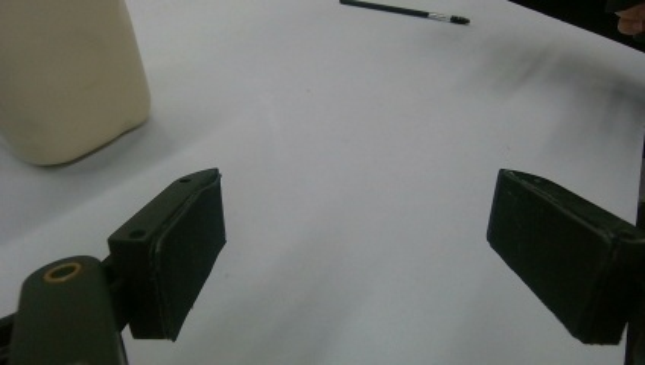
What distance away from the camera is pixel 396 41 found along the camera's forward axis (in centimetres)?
37.1

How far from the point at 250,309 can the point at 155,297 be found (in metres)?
0.102

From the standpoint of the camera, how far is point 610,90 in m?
0.372

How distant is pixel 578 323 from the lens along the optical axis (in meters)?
0.068

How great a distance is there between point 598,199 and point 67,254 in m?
0.352

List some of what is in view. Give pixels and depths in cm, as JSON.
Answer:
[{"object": "cream cup", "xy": [66, 75], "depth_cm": 16.1}]

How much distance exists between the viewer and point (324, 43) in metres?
0.341

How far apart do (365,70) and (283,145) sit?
0.449ft

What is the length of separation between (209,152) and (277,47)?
6.03 inches

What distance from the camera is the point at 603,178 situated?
0.887 ft

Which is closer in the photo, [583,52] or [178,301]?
[178,301]

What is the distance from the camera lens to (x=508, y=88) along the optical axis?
1.119 ft

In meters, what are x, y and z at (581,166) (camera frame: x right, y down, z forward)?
(0.219, -0.014, 0.277)

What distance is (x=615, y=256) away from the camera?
62mm

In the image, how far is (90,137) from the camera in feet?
0.626

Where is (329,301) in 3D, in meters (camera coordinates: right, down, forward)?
(0.003, 0.061, 0.169)

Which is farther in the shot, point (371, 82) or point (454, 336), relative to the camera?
point (371, 82)

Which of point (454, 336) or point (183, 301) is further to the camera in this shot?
point (454, 336)
